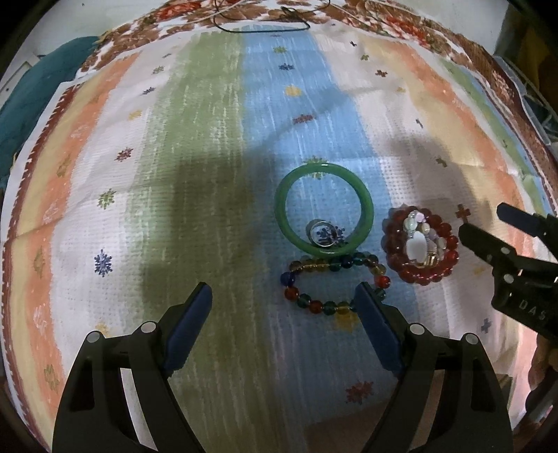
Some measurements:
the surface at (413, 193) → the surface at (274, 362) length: 173 millimeters
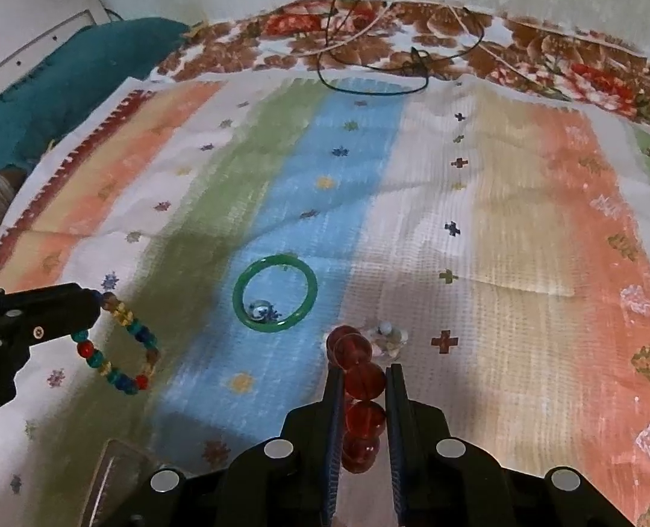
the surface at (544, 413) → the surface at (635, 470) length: 95 millimeters
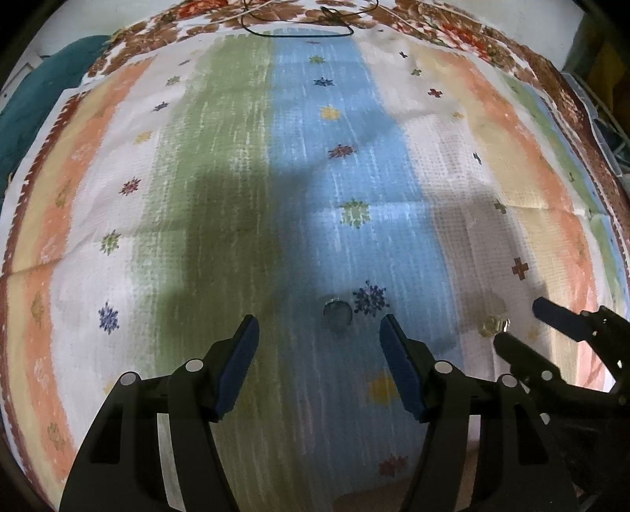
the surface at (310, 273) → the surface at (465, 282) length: 110 millimeters
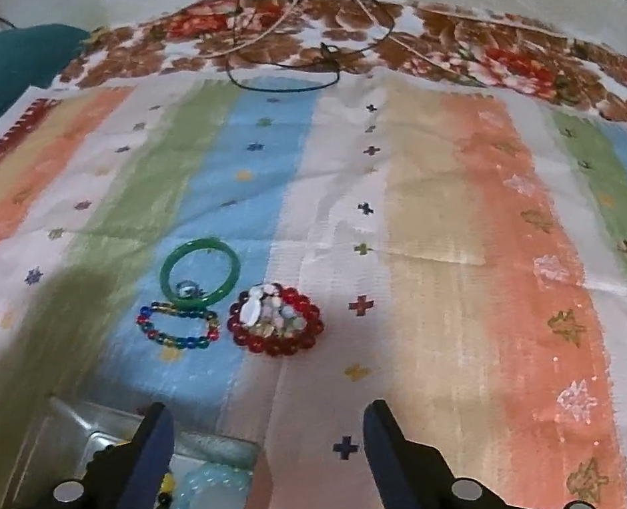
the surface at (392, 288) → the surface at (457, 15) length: 729 millimeters
